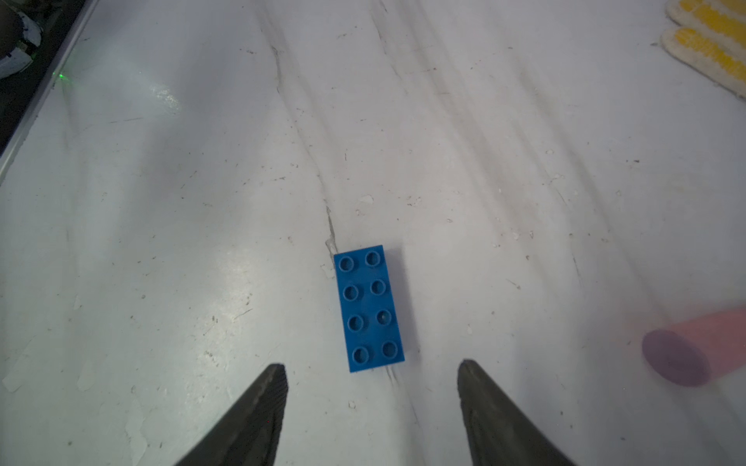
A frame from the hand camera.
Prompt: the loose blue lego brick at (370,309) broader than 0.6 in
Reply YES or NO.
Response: YES

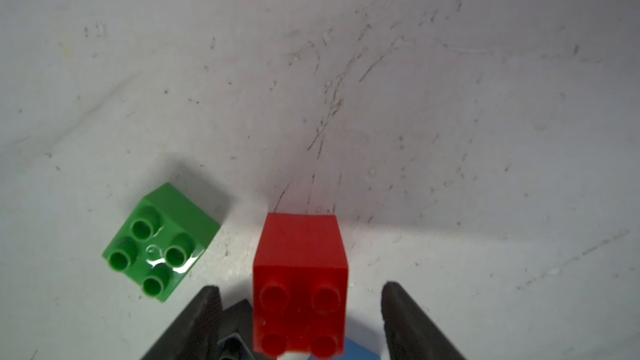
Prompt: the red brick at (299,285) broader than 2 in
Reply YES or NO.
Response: NO

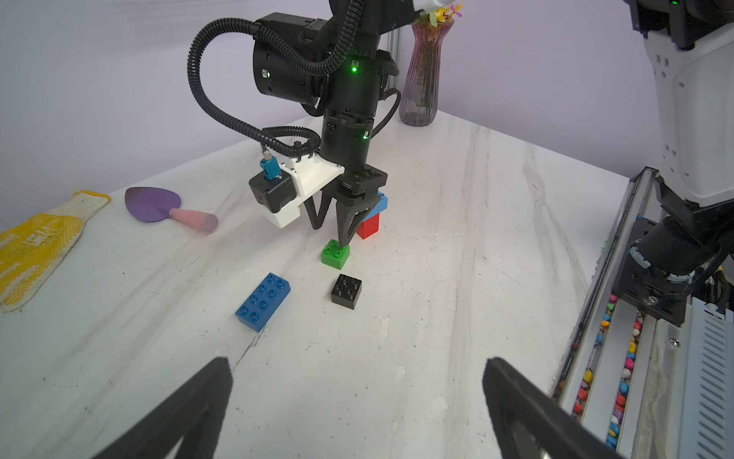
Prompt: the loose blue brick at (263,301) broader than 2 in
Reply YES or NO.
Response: NO

